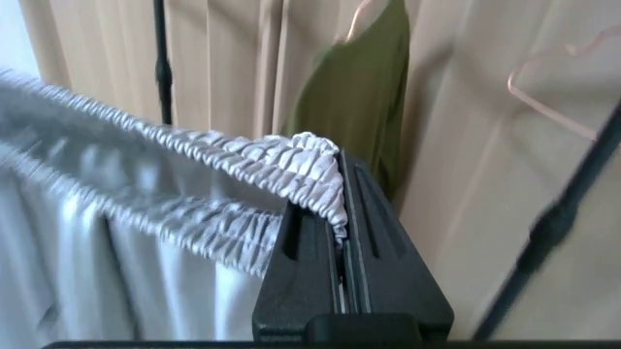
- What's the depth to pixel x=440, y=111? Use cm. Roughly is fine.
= 61
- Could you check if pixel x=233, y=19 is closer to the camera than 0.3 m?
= no
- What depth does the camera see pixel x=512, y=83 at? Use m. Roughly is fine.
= 0.54
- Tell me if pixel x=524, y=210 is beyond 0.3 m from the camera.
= yes
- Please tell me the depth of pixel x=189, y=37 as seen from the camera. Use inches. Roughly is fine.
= 31
